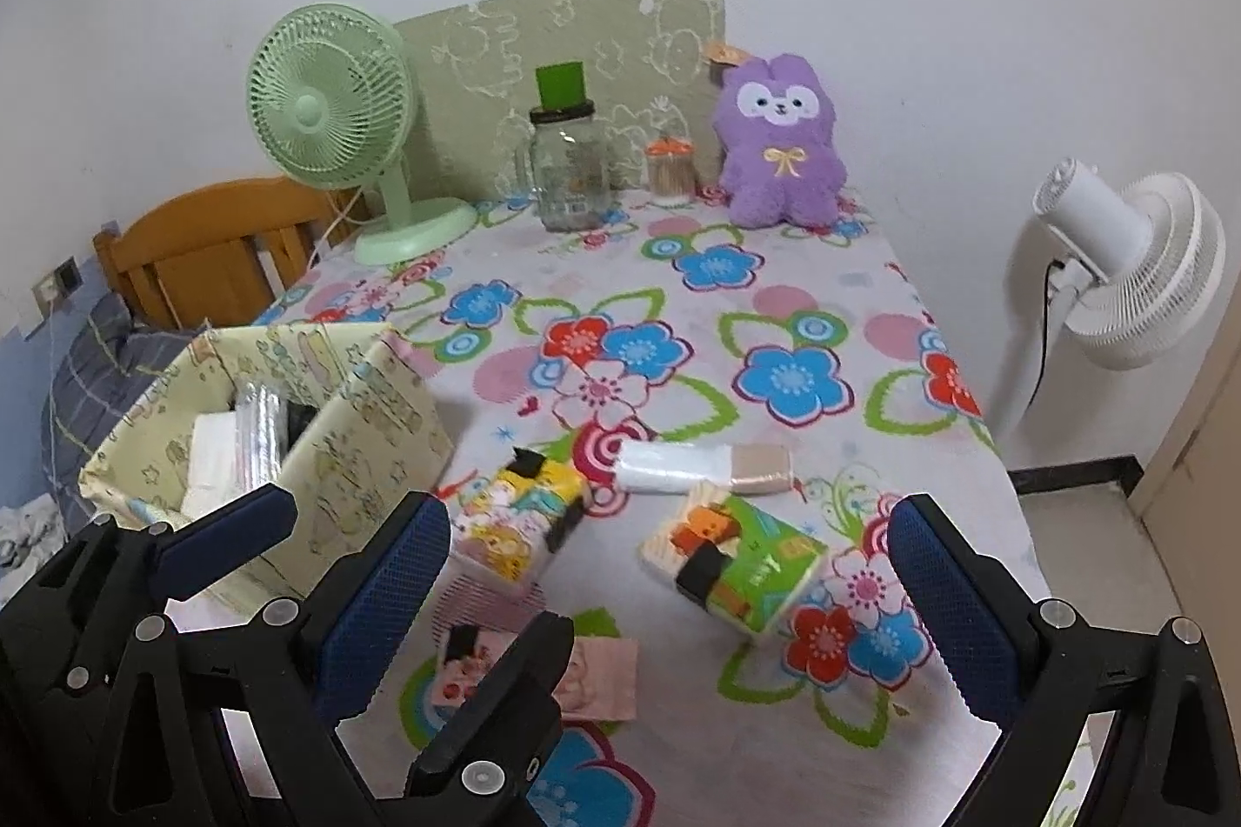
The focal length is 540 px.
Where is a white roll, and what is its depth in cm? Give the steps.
Position in the image: (672, 466)
Endpoints: (613, 467), (792, 471)
Span in pixels = sqrt((792 - 613)^2 + (471 - 467)^2) = 179 px
Physical span: about 9.3 cm
Distance from the camera = focal length * physical span / span in pixels = 540 * 9.3 / 179 = 28.1 cm
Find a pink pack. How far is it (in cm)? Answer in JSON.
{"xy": [598, 677], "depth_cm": 18.9}
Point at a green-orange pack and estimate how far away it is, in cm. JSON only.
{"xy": [740, 556], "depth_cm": 21.7}
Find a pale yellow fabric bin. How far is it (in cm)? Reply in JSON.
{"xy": [368, 438], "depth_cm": 22.6}
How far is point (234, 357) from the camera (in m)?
0.284
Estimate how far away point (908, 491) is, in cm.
26.2
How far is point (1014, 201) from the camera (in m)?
0.640
